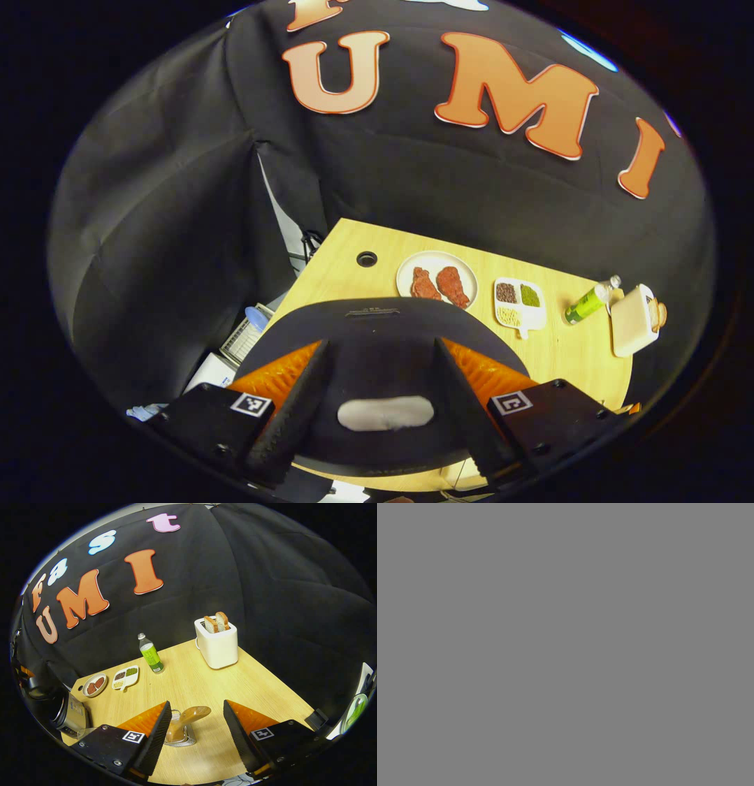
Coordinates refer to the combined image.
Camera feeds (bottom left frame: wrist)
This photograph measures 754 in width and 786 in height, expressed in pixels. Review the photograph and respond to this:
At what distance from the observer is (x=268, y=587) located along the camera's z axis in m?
0.51

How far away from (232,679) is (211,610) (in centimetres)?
50.0

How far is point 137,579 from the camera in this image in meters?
0.54

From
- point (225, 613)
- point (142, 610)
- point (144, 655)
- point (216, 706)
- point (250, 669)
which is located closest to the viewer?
point (216, 706)

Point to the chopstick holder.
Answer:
[181,734]

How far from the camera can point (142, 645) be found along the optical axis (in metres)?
0.48

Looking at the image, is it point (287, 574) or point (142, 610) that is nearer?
point (287, 574)

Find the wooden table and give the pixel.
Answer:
(193, 680)

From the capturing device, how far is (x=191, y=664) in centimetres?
53.9

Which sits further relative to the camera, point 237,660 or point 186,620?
point 186,620

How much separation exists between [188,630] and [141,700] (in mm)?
511

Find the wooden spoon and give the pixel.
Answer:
[188,719]

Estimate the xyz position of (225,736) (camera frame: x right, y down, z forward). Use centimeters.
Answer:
(8.8, 25.4, 22.1)

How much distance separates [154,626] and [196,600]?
297mm

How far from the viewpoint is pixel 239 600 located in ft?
2.41

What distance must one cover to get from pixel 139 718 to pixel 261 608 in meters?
0.77

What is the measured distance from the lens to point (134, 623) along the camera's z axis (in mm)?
654

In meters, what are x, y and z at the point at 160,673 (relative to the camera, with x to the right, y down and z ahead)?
(-0.121, 0.147, 0.531)

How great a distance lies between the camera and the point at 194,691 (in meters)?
0.40

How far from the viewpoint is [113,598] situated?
55.2 cm
